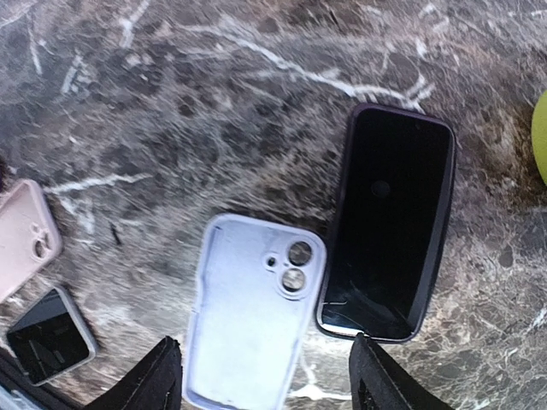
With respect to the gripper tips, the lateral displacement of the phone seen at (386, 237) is 7 cm right.
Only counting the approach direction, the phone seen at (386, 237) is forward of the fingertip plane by 8 cm.
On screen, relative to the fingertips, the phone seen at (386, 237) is higher.
